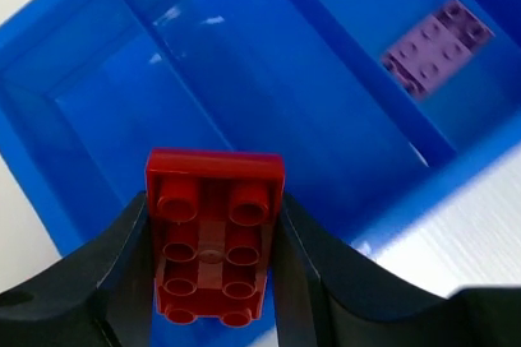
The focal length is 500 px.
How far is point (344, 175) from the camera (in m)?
0.290
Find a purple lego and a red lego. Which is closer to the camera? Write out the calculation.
Purple lego: pixel (447, 37), depth ~ 27.2 cm
Red lego: pixel (215, 202), depth ~ 12.4 cm
Comparison: 12.4 < 27.2
Closer: red lego
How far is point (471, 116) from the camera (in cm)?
28.1
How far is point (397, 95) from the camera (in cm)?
24.9
